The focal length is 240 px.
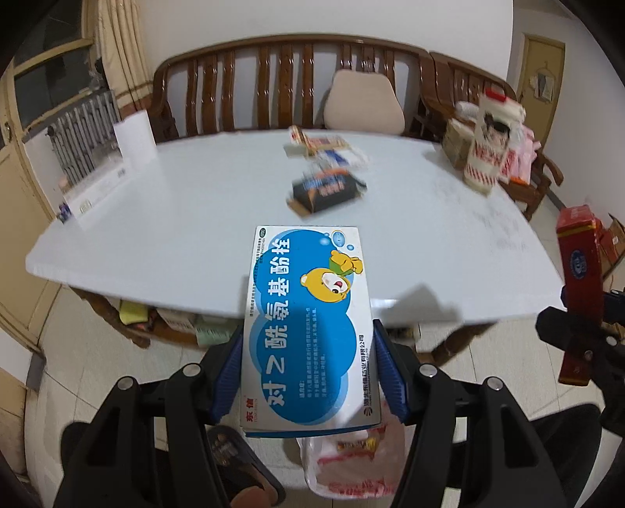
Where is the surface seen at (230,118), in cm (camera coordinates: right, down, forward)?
(-47.4, -85.6, 117.7)

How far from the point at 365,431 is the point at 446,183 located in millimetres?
598

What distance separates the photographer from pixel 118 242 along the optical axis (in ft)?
0.905

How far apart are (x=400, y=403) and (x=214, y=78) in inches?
63.13

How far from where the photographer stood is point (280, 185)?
0.349m

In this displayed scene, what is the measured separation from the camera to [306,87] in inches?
41.42

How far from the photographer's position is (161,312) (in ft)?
1.574

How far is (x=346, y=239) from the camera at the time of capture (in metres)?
0.134

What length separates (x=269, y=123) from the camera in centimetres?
118.4

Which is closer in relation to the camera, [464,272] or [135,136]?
[464,272]

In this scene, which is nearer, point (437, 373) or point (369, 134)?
point (437, 373)

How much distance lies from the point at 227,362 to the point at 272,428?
33 millimetres

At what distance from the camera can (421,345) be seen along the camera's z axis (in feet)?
2.244

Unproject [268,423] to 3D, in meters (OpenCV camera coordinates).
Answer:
(-0.017, 0.064, 0.078)

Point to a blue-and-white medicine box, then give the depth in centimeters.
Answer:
(307, 324), 10.4 centimeters

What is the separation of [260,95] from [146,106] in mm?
714

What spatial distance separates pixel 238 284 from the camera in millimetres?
234

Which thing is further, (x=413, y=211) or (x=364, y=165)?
(x=364, y=165)
